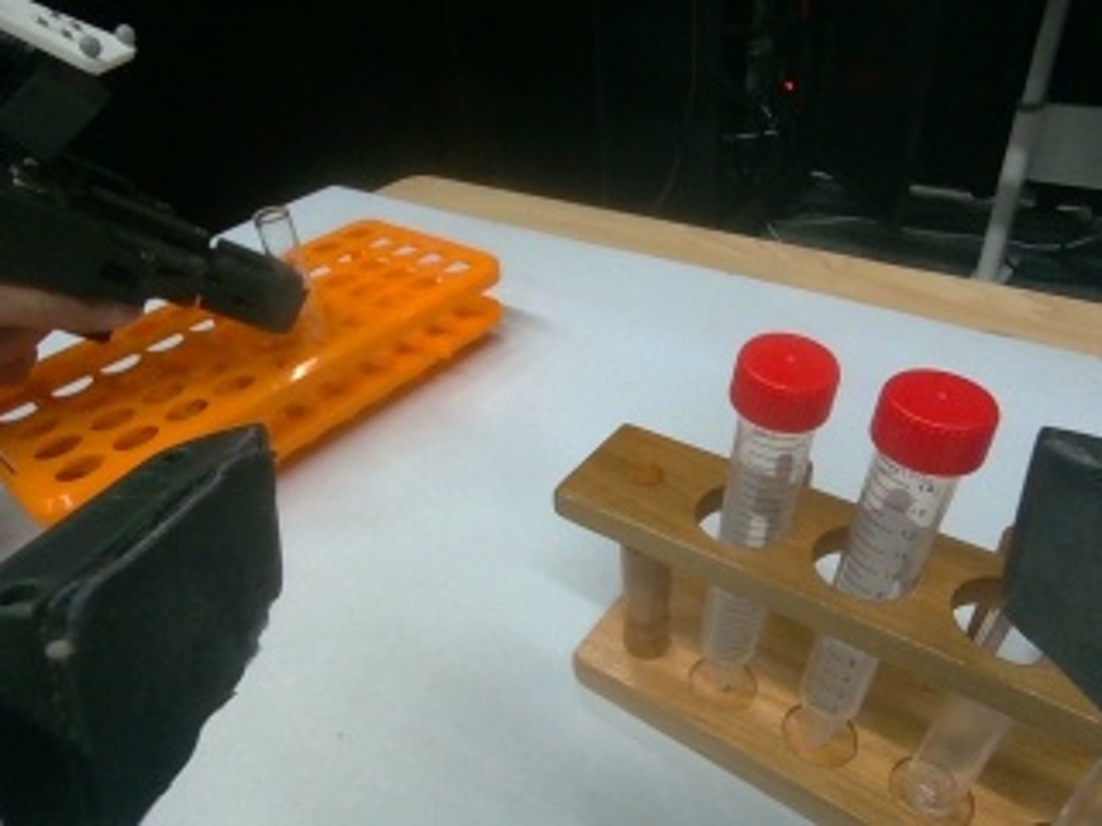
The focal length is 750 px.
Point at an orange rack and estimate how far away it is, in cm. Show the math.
Position in the image: (191, 373)
Opposite edges: (1, 480), (493, 264)
Span in pixels = √((493 - 1)² + (480 - 264)²) = 537 px
Actual span ≈ 23.7 cm
Distance from the camera = focal length · actual span / span in pixels = 750 · 23.7 / 537 = 33.1 cm
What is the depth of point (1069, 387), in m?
0.345
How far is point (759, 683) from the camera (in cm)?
22.1
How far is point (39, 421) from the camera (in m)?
0.318
